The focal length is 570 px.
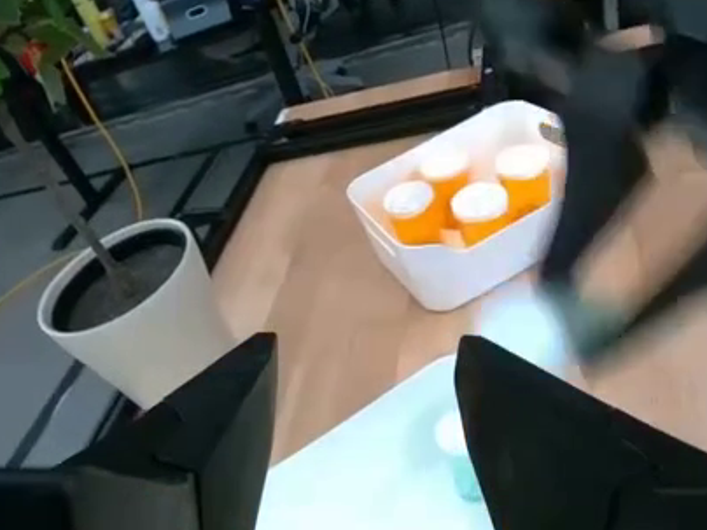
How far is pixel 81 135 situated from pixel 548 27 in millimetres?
3910

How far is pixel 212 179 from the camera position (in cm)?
281.2

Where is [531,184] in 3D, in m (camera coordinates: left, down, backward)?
(-0.149, -0.068, -0.490)

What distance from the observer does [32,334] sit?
227.6 cm

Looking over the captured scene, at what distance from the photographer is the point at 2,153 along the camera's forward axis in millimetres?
4330

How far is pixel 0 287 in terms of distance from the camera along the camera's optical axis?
266.6 centimetres

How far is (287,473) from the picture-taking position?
32.8 cm

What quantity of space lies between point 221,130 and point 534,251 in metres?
3.04

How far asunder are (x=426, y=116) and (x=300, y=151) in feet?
0.59

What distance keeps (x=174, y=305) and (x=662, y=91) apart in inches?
13.21

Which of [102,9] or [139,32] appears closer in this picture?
[139,32]

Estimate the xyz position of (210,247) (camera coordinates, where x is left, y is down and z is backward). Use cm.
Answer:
(17.1, -2.1, -66.6)

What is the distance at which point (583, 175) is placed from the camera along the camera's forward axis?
0.19m

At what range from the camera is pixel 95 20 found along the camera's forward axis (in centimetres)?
225.7

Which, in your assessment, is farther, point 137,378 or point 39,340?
point 39,340

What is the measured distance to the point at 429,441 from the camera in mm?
369

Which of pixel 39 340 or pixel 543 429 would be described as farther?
pixel 39 340

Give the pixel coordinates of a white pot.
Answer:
(132, 303)
